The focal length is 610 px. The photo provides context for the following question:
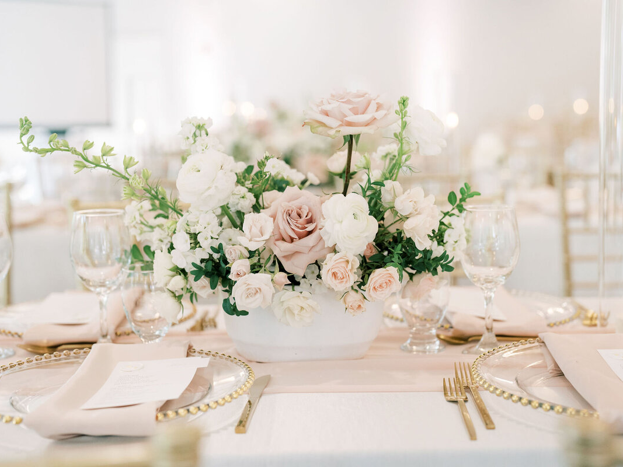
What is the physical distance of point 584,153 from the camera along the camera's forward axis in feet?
14.6

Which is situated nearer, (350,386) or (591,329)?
(350,386)

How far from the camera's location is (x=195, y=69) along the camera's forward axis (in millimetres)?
6260

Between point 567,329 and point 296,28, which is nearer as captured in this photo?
point 567,329

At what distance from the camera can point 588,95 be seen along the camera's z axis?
574cm

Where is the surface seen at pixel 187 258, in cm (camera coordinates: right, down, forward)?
(-17, 3, 83)

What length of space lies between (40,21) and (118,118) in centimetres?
116

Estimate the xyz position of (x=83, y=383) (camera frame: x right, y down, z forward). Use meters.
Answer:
(-0.26, 0.17, 0.70)

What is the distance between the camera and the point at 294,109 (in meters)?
5.95

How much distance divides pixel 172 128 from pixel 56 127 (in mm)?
1152

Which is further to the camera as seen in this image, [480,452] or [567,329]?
[567,329]

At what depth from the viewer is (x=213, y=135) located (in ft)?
2.87

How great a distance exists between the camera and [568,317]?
3.50 feet

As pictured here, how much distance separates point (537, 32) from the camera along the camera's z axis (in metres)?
5.78

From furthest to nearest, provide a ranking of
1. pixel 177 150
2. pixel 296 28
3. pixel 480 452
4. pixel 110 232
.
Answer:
pixel 296 28 → pixel 177 150 → pixel 110 232 → pixel 480 452

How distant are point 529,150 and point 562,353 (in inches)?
203

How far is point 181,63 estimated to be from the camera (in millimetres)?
6268

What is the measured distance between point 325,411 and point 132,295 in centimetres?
36

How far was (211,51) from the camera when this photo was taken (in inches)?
245

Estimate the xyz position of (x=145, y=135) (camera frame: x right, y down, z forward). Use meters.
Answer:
(-1.67, -0.98, 6.08)

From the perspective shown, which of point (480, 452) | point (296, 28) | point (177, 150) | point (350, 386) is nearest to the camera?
point (480, 452)

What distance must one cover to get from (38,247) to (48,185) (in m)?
2.02

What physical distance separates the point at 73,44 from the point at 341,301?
20.0ft
